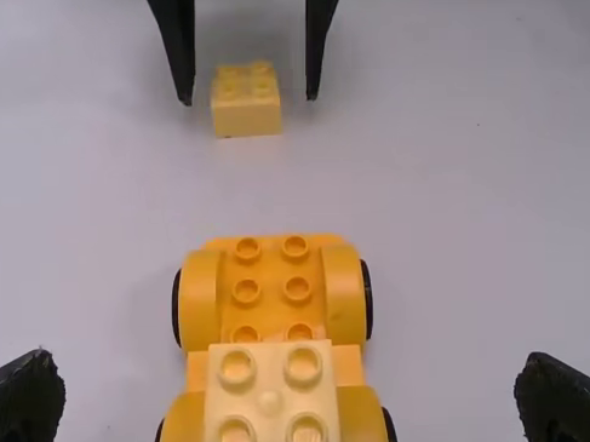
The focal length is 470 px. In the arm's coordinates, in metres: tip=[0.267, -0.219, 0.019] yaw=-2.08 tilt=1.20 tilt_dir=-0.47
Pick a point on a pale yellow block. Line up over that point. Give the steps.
Pale yellow block: at (271, 423)
Where the gripper would land: (294, 414)
Offset right in the picture: about -0.005 m
Offset up in the picture: about -0.002 m
Picture right, in the arm's axes = (cos(yaw), sin(yaw)) = (cos(-2.08), sin(-2.08)) = (-0.487, -0.873)
Picture up, in the arm's axes = (-sin(yaw), cos(yaw)) = (0.873, -0.487)
Move = offset right * picture right + offset up * picture up = -0.005 * (-0.487, -0.873) + (-0.002) * (0.873, -0.487) = (0.001, 0.005) m
New position = tip + move = (0.267, -0.219) + (0.001, 0.005) = (0.268, -0.214) m
Length of the move = sqrt(0.001^2 + 0.005^2) = 0.005 m
Lined up before the move (within 0.02 m)? 0.005 < 0.02, so yes
